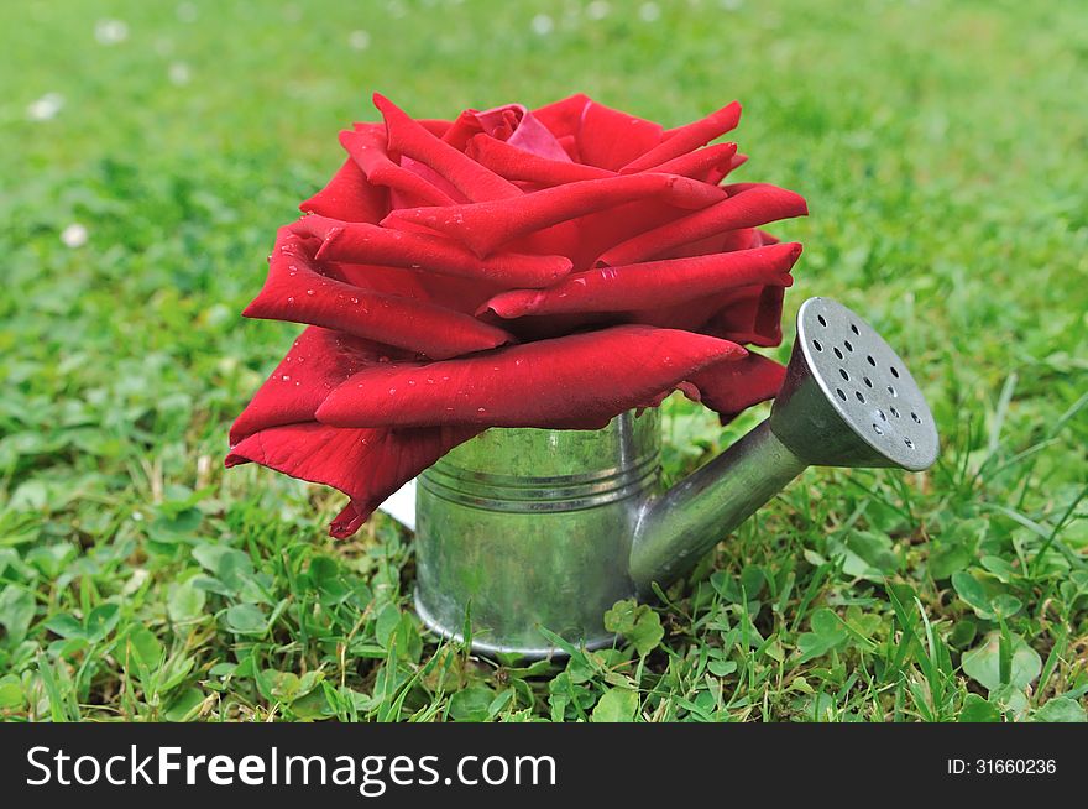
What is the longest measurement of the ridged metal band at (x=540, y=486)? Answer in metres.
0.049
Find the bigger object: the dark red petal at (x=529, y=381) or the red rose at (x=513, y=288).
red rose
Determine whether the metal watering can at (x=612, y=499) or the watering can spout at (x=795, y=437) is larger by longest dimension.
metal watering can
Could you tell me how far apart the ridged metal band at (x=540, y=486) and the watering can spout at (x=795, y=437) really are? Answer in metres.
0.054
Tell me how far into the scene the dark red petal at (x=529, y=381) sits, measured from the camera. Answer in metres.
0.314
